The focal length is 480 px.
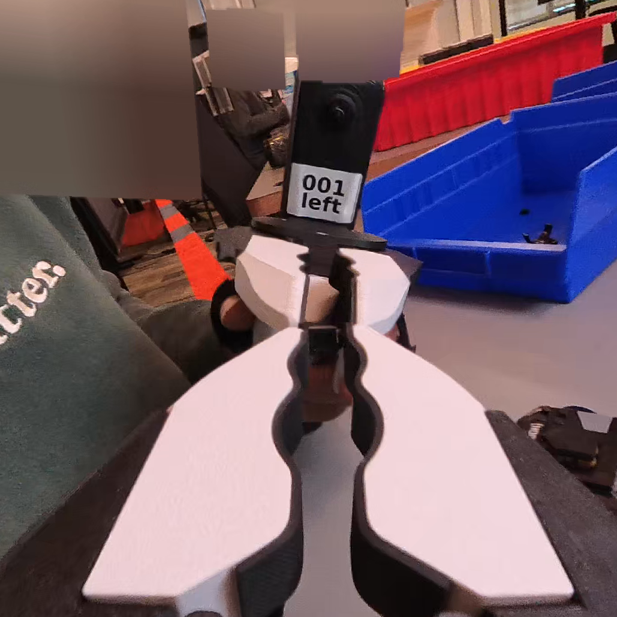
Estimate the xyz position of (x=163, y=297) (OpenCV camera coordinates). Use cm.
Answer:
(-96.6, -5.1, 332.5)

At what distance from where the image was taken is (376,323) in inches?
6.20

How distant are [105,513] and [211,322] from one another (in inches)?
10.51

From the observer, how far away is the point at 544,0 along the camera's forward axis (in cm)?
356.1

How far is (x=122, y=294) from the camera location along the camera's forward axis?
0.455 m

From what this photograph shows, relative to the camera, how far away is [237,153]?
1.406m

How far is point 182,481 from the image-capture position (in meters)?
0.078

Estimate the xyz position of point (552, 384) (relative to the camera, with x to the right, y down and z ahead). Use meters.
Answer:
(0.154, 0.049, 0.294)

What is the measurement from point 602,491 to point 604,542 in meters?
0.146

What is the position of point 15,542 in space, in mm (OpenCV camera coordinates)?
(-109, 88, 176)

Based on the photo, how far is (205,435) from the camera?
88mm

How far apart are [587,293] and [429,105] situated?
0.583 metres

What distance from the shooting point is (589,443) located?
0.195m

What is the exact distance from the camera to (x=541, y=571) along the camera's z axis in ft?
0.200

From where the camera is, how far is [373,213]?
49.8 centimetres

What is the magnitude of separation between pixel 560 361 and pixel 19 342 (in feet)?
1.020
